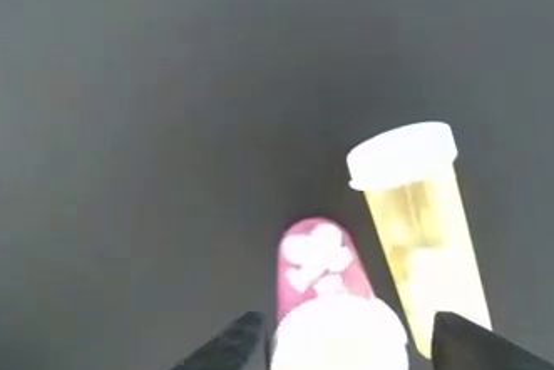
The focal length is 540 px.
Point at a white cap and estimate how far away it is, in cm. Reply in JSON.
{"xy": [400, 156], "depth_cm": 12.8}
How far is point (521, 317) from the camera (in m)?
0.170
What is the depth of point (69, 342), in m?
0.164
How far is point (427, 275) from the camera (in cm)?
14.6
